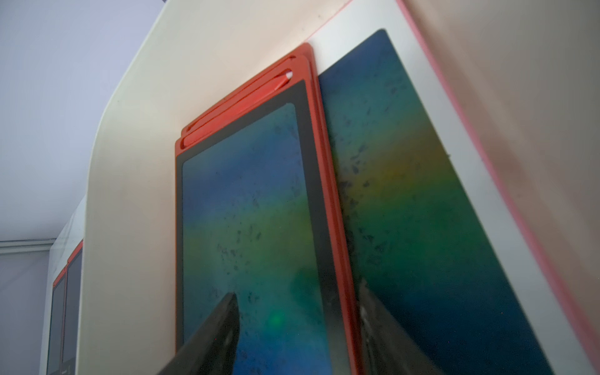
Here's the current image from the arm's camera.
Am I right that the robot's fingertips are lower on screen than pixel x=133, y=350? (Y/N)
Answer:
N
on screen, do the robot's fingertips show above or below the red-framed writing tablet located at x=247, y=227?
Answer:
below
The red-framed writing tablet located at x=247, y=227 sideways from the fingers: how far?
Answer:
3.4cm to the left
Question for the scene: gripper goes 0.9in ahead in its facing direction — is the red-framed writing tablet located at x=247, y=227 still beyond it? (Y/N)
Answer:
Y
